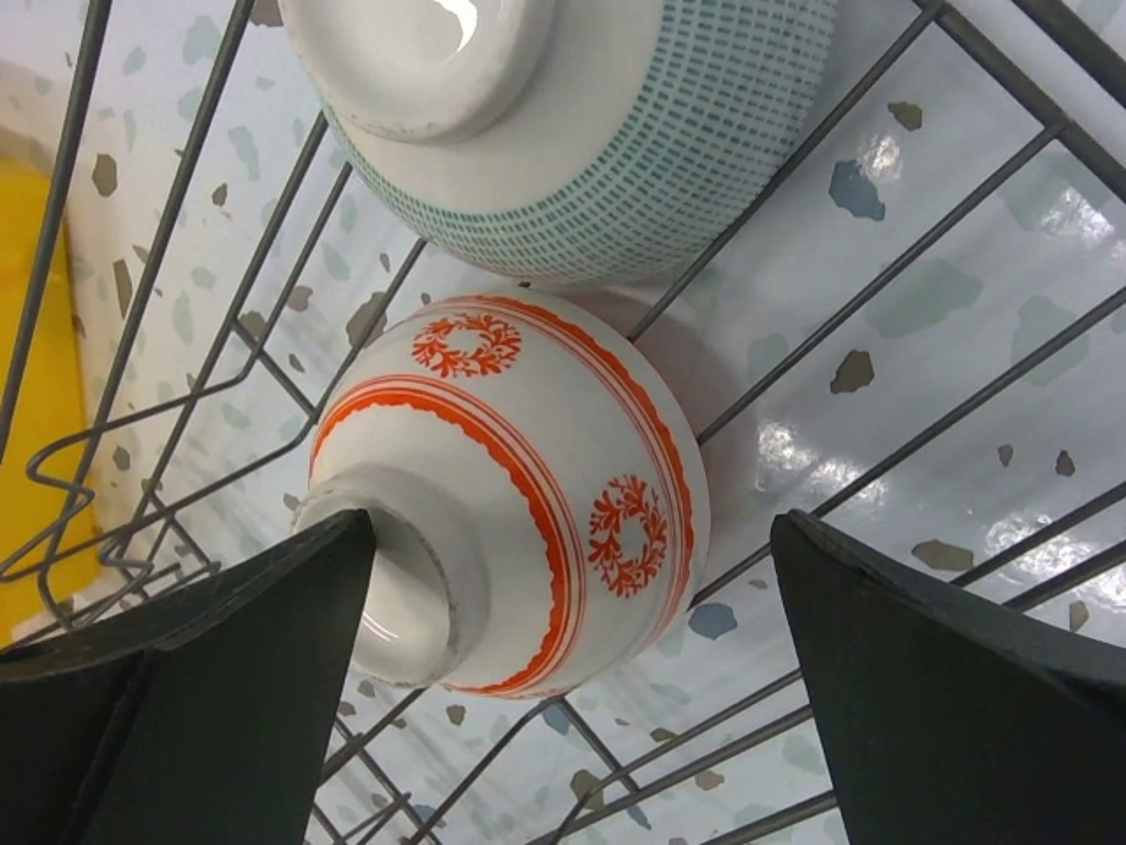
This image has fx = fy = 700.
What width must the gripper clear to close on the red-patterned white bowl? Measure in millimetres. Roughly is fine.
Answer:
69
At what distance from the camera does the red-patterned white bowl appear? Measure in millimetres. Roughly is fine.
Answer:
131
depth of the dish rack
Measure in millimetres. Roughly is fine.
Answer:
353
